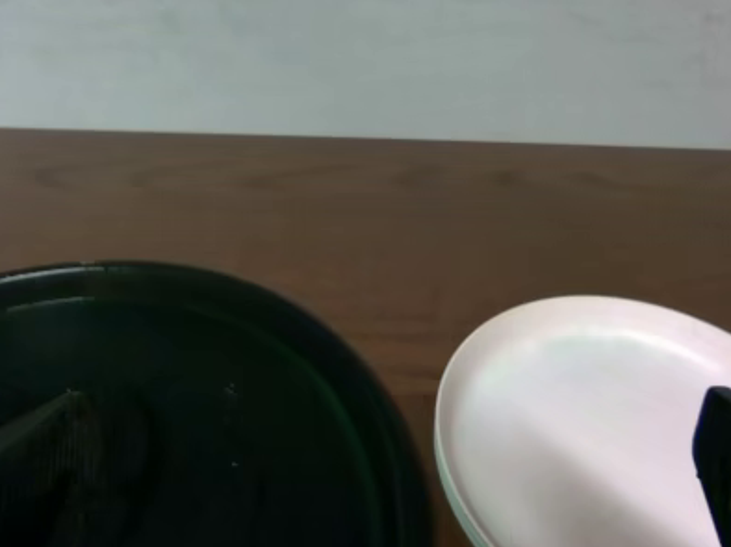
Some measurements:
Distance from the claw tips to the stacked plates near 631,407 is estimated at 260 mm.
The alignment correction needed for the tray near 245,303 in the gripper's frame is 87 mm to the left and 127 mm down.
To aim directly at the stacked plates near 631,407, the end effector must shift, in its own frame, down.
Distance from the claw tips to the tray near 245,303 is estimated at 287 mm.
